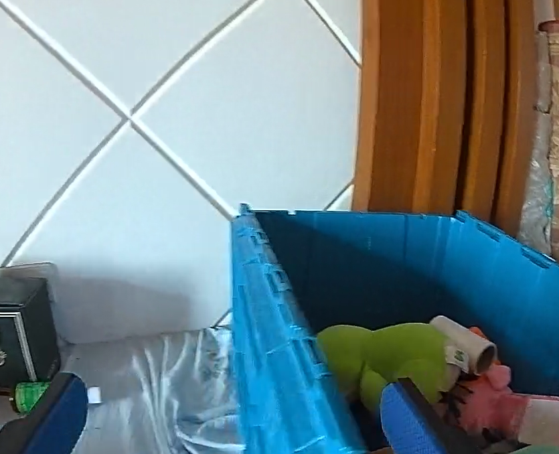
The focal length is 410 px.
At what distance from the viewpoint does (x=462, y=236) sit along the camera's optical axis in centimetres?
64.8

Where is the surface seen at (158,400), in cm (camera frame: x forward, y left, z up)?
(57.8, 18.4, -26.7)

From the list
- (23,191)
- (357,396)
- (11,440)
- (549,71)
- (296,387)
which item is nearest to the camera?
(11,440)

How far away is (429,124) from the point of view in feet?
2.461

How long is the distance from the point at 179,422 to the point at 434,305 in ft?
1.569

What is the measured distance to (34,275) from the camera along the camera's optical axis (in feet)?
2.090

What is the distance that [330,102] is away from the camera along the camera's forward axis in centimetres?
80.2

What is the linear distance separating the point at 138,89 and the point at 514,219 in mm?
896

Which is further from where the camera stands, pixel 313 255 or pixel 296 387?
pixel 313 255

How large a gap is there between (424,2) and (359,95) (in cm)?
24.8

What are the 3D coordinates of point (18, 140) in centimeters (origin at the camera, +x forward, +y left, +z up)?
(58.9, 43.6, 15.8)

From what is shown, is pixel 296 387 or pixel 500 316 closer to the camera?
pixel 296 387

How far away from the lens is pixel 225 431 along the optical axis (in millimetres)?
531

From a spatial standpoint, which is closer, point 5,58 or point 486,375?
point 486,375

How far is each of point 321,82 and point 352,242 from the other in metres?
0.338

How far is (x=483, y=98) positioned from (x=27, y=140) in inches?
34.79

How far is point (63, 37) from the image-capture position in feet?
1.882

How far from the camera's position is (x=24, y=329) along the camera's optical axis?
509 millimetres

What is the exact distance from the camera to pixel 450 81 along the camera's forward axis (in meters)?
0.722

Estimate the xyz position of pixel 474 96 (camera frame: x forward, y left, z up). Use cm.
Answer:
(78.4, -42.1, 28.5)

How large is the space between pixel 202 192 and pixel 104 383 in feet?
1.262

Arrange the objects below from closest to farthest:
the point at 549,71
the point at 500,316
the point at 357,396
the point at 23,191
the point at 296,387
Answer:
1. the point at 296,387
2. the point at 357,396
3. the point at 500,316
4. the point at 23,191
5. the point at 549,71

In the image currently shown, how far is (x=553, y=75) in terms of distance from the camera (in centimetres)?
90.8
